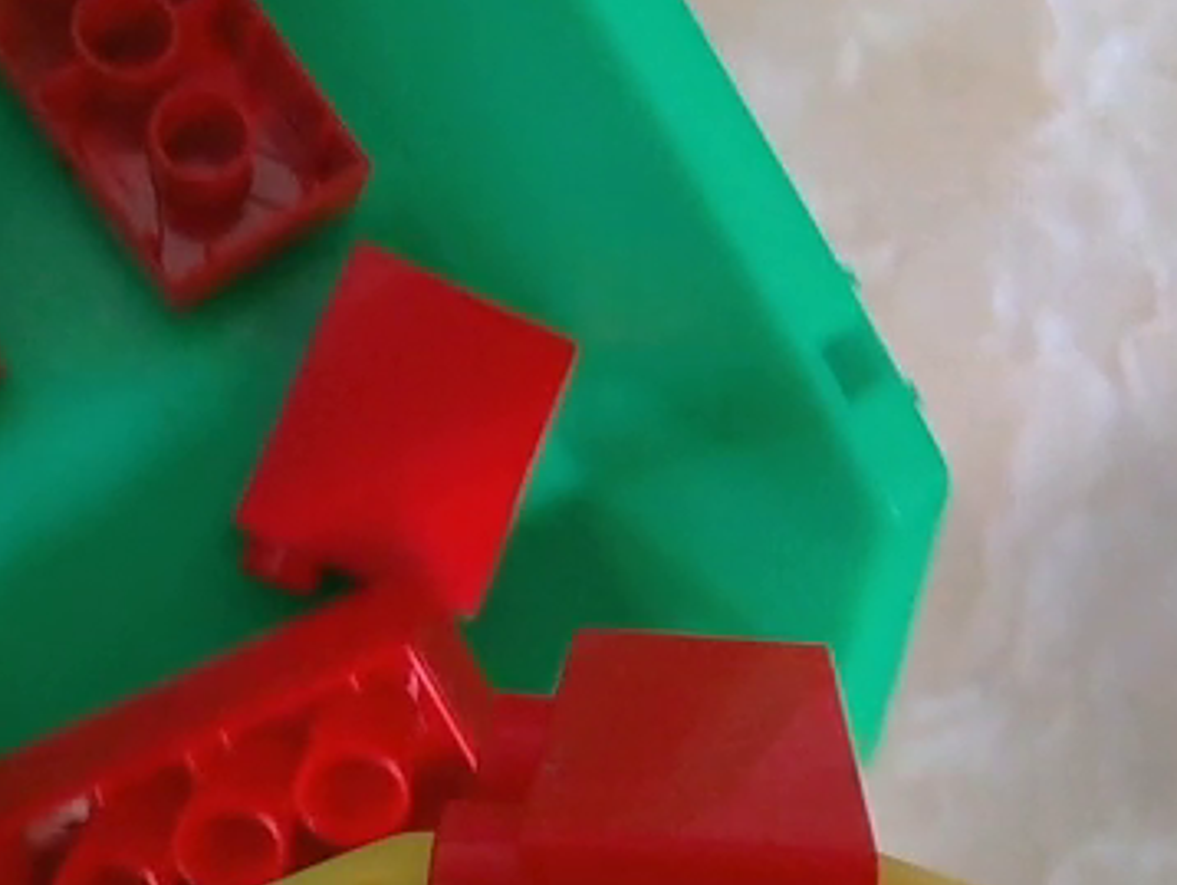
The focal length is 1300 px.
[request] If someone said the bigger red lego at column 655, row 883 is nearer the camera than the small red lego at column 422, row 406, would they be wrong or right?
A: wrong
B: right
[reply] B
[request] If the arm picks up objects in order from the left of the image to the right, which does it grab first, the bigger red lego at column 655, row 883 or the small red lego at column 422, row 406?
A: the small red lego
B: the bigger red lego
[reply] A
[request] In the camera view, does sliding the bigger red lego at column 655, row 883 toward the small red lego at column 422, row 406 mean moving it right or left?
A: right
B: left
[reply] B
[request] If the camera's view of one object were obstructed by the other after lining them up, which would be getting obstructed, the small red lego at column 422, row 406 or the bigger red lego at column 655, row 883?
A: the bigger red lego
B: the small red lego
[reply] B
